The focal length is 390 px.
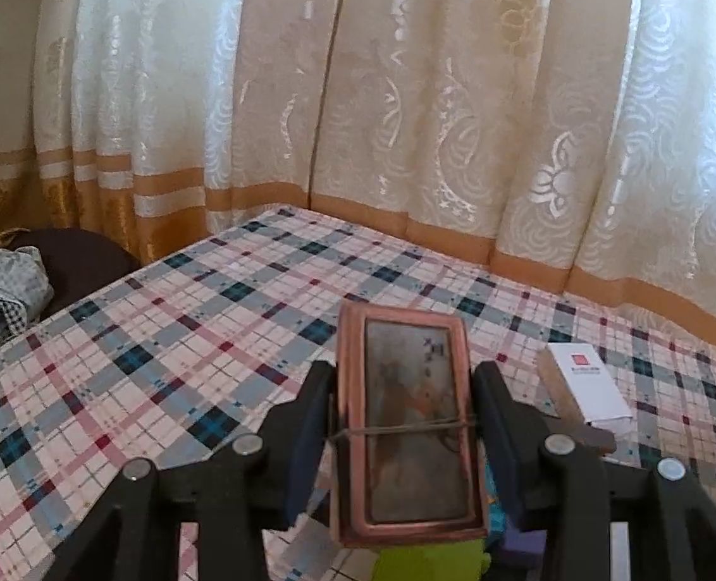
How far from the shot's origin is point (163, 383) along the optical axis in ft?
0.712

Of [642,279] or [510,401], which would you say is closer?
[510,401]

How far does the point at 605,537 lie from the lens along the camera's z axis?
1.79 inches

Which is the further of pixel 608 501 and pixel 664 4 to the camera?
pixel 664 4

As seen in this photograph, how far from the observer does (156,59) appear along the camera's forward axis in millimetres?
418

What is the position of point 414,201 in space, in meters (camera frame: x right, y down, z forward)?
(0.060, -0.096, 0.408)

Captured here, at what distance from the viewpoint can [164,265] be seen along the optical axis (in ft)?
1.096

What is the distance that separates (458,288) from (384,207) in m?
0.134

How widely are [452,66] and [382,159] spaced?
0.125 meters

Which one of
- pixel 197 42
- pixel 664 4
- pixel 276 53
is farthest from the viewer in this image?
pixel 197 42

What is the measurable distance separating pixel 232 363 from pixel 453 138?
288 mm

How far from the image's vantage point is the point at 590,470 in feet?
0.203

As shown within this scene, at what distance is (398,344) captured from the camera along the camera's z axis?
115 mm

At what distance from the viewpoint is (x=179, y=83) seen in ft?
1.458

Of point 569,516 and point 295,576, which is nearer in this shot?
point 569,516

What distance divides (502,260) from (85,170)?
2.696ft

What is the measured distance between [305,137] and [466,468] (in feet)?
1.365

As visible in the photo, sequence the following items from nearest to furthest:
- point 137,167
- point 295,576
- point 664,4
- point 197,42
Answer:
point 295,576
point 664,4
point 197,42
point 137,167

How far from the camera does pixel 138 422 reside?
188 millimetres

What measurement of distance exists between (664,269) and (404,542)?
394 millimetres

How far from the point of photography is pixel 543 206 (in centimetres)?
33.3

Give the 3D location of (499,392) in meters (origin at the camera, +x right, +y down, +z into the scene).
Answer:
(0.037, 0.028, 0.095)

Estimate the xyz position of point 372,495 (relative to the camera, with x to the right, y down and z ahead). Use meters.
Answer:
(0.002, 0.052, 0.089)
